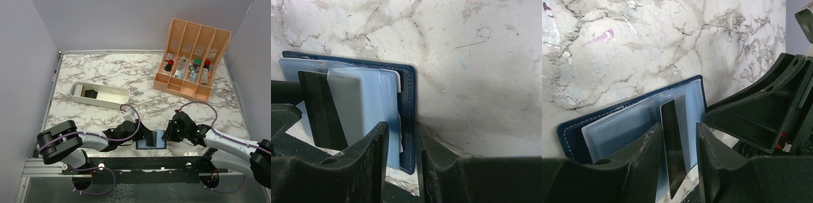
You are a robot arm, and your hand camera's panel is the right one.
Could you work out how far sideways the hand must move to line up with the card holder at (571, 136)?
left 7.0 cm

